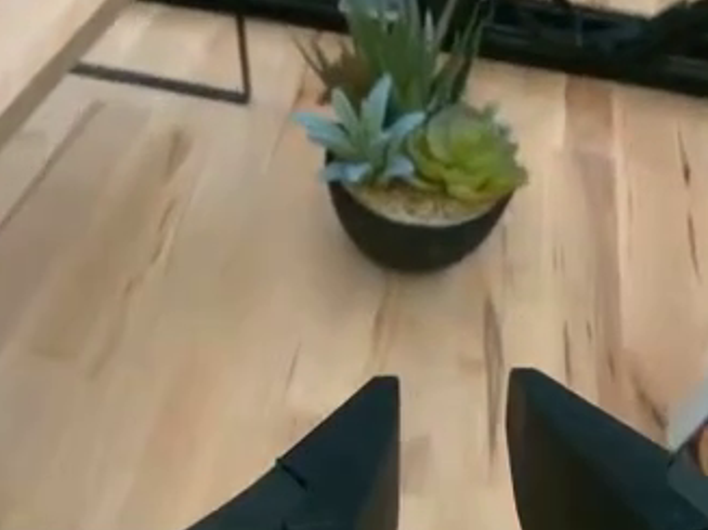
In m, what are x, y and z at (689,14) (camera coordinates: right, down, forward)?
(0.241, -0.180, 0.491)

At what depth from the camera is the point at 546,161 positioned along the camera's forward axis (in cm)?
47.1

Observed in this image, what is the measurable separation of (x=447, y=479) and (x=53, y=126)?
1.101ft

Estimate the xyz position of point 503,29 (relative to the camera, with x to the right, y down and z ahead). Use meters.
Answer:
(0.115, -0.180, 0.535)

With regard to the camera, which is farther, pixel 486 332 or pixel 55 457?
pixel 486 332

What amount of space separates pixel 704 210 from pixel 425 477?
0.882ft

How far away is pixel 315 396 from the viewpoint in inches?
13.67

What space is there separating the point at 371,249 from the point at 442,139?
0.071 metres

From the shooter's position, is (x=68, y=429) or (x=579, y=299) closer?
(x=68, y=429)

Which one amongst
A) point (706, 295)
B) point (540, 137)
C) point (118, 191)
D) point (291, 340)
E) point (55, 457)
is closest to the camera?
point (55, 457)

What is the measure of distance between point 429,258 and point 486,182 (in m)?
0.052

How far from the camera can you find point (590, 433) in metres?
0.078

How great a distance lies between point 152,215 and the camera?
0.420 metres

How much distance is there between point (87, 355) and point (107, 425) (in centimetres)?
4.2

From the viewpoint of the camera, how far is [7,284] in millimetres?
384

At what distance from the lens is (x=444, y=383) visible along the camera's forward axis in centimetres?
35.5

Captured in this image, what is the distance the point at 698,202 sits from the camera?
1.479ft

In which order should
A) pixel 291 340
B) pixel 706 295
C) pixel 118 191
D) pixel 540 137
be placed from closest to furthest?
1. pixel 291 340
2. pixel 706 295
3. pixel 118 191
4. pixel 540 137

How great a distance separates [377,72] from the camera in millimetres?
345

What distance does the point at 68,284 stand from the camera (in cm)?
38.5

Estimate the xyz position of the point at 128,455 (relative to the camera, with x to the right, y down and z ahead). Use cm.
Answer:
(-10.2, 8.7, 32.4)

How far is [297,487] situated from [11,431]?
0.308 metres
